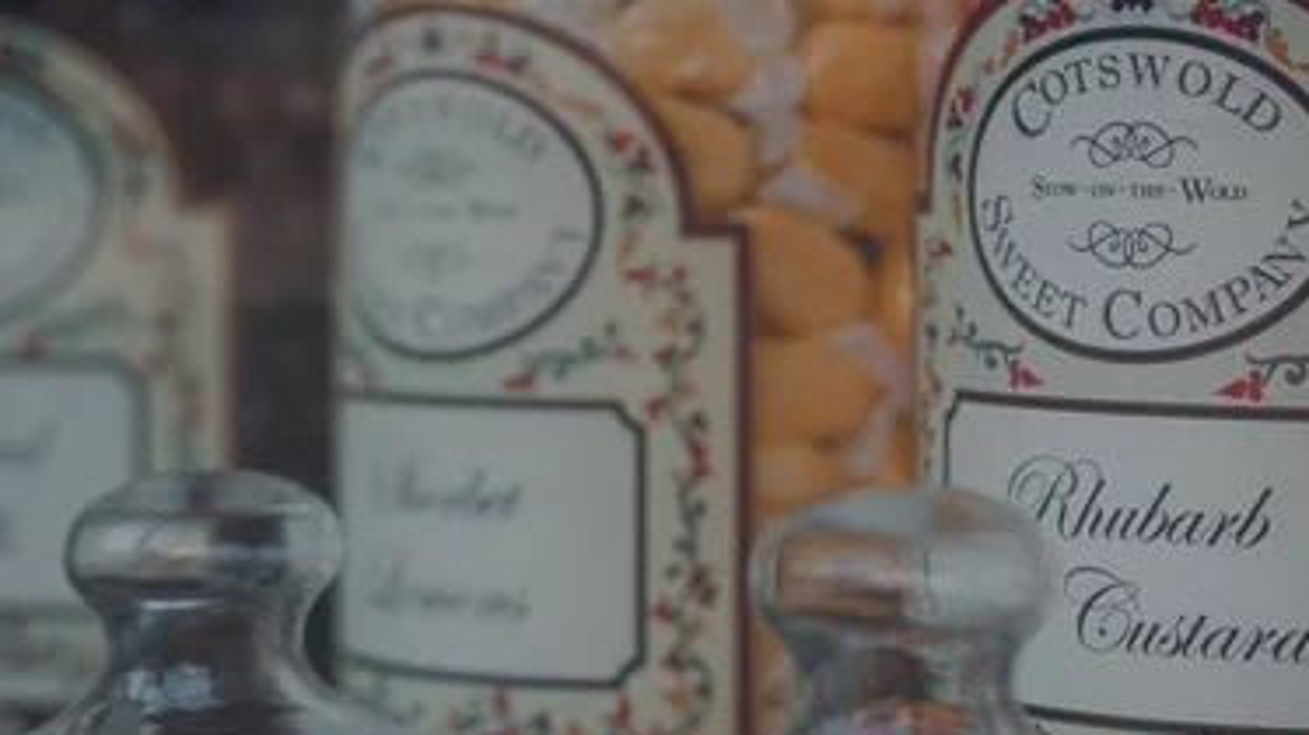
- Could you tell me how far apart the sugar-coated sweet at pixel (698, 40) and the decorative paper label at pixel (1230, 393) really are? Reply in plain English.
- The sugar-coated sweet at pixel (698, 40) and the decorative paper label at pixel (1230, 393) are 138 millimeters apart.
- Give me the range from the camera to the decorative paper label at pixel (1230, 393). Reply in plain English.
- The image puts the decorative paper label at pixel (1230, 393) at a depth of 685 millimeters.
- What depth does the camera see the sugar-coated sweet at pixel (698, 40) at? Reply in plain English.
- Along the camera's viewing axis, the sugar-coated sweet at pixel (698, 40) is 775 millimeters out.
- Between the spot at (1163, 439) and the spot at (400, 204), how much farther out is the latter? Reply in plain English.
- Relative to the camera, the spot at (400, 204) is deeper than the spot at (1163, 439) by 111 millimeters.
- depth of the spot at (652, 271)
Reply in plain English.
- In this image, the depth of the spot at (652, 271) is roughly 779 millimeters.
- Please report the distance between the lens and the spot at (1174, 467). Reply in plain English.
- The depth of the spot at (1174, 467) is 687 millimeters.
